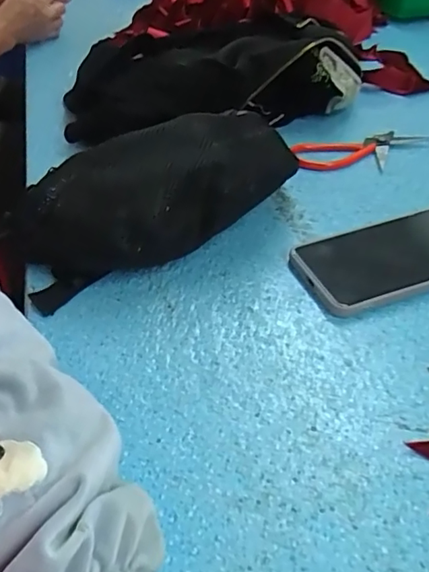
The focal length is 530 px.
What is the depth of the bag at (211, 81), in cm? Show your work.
Opposite edges: (64, 95), (360, 66)
Actual size ≈ 36.3 cm
Size in the image = √((360 - 64)² + (95 - 66)²) = 297 px
Depth = focal length × actual size / size in the image = 530 × 36.3 / 297 = 64.8 cm
